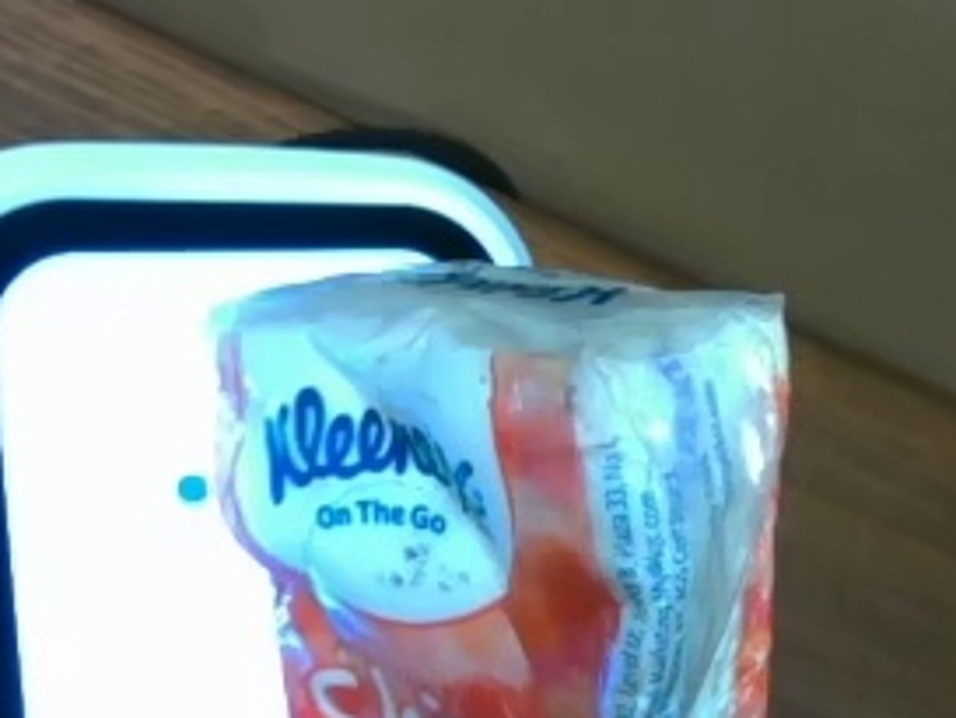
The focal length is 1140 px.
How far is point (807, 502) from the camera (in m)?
0.297
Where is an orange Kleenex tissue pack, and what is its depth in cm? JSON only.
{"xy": [506, 429], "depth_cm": 9.4}
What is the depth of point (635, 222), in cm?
28.1
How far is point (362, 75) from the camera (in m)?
0.247
